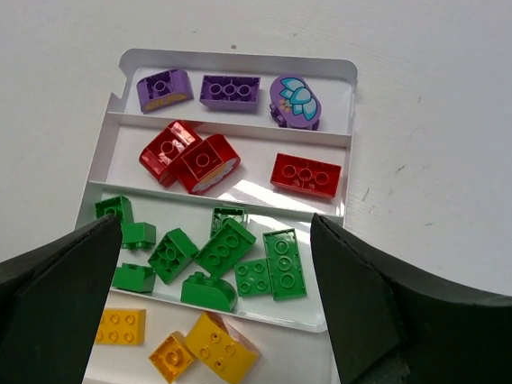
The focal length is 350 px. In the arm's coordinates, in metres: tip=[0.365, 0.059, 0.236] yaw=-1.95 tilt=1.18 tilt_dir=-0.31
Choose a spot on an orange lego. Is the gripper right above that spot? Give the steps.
Orange lego: at (172, 358)
Where the gripper would land: (258, 259)
Offset right in the image: about -0.085 m
Offset up in the image: about -0.092 m
Image right, in the arm's axes = (cos(yaw), sin(yaw)) = (cos(-1.95), sin(-1.95)) = (-0.370, -0.929)
Image up, in the arm's axes = (-sin(yaw), cos(yaw)) = (0.929, -0.370)
Move = offset right * image right + offset up * image up = -0.085 * (-0.370, -0.929) + (-0.092) * (0.929, -0.370) = (-0.054, 0.113) m
Goal = tip + move = (0.365, 0.059) + (-0.054, 0.113) = (0.311, 0.172) m
Distance to move = sqrt((-0.054)^2 + 0.113^2) = 0.125 m
Lined up (within 0.02 m)? 0.125 >= 0.02, so no
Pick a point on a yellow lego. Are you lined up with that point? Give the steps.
Yellow lego: at (228, 356)
Where the gripper would land: (258, 259)
Offset right in the image: about -0.027 m
Offset up in the image: about -0.084 m
Image right, in the arm's axes = (cos(yaw), sin(yaw)) = (cos(-1.95), sin(-1.95)) = (-0.370, -0.929)
Image up, in the arm's axes = (-sin(yaw), cos(yaw)) = (0.929, -0.370)
Move = offset right * image right + offset up * image up = -0.027 * (-0.370, -0.929) + (-0.084) * (0.929, -0.370) = (-0.068, 0.056) m
Goal = tip + move = (0.365, 0.059) + (-0.068, 0.056) = (0.297, 0.115) m
Distance to move = sqrt((-0.068)^2 + 0.056^2) = 0.088 m
Lined up (within 0.02 m)? 0.088 >= 0.02, so no
